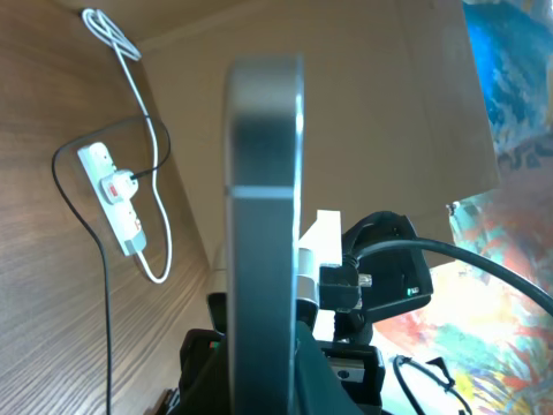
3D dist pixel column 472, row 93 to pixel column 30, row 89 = 34 inches
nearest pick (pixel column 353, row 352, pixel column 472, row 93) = Pixel column 353, row 352
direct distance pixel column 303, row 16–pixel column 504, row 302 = 91 inches
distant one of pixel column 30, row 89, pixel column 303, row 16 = Pixel column 303, row 16
